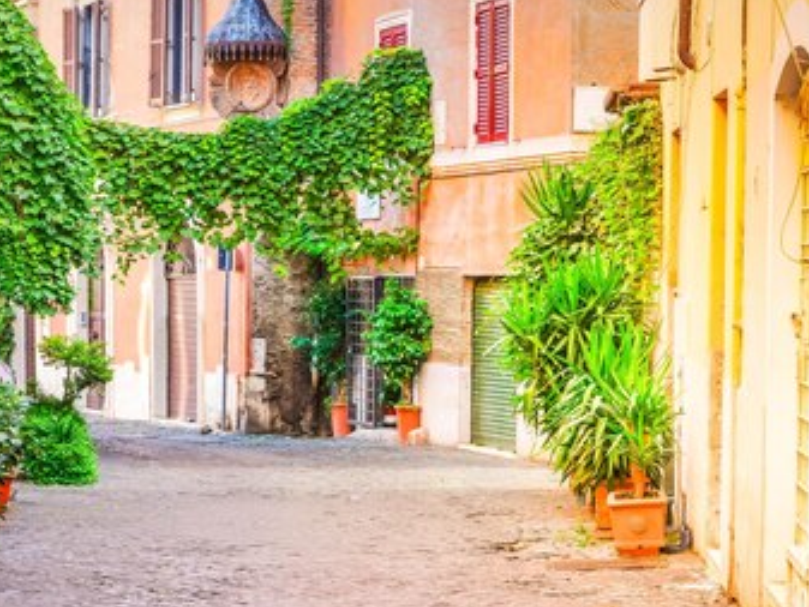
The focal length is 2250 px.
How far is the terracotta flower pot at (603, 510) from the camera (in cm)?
1735.9
